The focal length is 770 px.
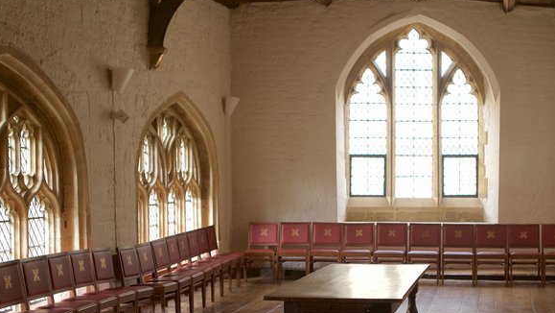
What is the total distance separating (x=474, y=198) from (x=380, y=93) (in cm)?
245

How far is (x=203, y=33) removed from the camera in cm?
1193

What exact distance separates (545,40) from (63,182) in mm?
7706

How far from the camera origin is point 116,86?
8.98 meters

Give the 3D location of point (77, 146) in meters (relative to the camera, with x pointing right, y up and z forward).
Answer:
(-2.13, 0.10, 8.45)

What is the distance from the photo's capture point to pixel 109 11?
29.7 feet

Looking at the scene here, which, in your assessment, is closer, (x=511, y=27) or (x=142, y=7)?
(x=142, y=7)

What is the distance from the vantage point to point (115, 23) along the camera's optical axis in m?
9.17

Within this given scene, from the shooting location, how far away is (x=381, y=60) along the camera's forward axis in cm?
1338

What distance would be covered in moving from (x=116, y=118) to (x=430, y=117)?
20.1ft

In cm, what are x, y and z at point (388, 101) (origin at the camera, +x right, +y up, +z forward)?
(194, 96, 1334)

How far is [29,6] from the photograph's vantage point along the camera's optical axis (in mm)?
7569

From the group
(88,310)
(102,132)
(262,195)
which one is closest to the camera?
(88,310)

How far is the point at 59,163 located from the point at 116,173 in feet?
2.68

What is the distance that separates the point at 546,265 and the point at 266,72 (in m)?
5.57

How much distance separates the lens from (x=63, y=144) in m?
8.45

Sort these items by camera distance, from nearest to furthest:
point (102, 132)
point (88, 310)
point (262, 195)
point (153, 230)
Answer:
point (88, 310)
point (102, 132)
point (153, 230)
point (262, 195)

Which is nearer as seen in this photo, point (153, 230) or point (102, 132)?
point (102, 132)

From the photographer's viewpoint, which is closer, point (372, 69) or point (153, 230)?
point (153, 230)

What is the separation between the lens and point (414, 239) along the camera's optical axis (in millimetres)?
11583

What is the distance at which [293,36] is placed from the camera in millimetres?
12849

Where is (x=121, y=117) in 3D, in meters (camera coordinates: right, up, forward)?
(-1.80, 0.45, 9.16)

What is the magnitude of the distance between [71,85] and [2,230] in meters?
1.65
